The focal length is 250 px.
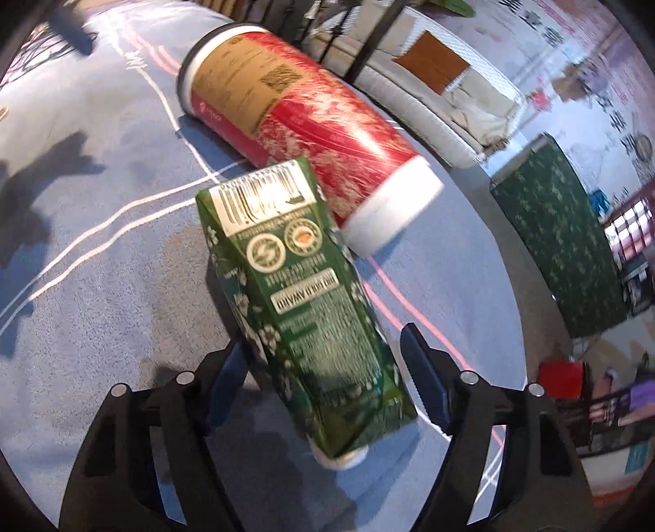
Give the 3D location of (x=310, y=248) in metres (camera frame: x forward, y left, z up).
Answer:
(0.092, 0.007, 0.006)

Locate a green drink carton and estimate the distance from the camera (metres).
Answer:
[303,294], 0.090 metres

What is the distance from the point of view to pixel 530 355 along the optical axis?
1.09 m

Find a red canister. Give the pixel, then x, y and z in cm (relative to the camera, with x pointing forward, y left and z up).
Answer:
(306, 109), at (13.0, 1.4, 9.4)

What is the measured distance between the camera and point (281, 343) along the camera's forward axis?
8.7 cm

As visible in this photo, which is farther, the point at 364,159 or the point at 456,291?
the point at 456,291

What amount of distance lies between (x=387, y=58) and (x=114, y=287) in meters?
1.71

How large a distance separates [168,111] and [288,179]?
208 millimetres

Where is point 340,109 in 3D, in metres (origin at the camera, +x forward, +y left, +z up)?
(0.132, -0.007, 0.094)

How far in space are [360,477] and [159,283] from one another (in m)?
0.18

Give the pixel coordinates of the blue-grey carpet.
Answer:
[102, 287]

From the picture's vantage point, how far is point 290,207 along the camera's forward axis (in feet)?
0.30

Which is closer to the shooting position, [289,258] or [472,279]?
[289,258]

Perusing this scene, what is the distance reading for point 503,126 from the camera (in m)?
0.92

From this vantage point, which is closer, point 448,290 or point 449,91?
point 448,290

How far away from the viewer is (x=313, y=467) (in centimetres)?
11.7

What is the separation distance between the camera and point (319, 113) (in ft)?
0.43

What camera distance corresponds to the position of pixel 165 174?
0.15 m

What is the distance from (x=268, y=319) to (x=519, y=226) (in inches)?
86.15

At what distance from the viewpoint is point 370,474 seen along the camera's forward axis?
12.5 cm
